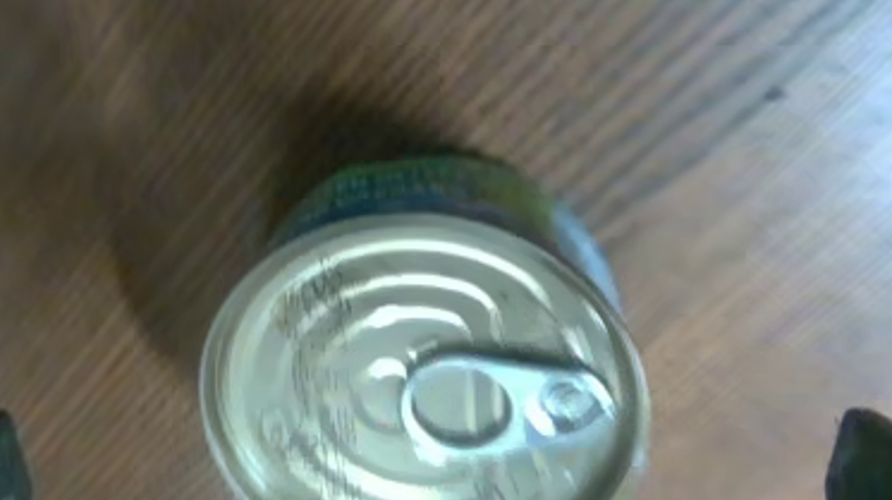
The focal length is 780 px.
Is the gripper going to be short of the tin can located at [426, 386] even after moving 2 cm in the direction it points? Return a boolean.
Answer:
true
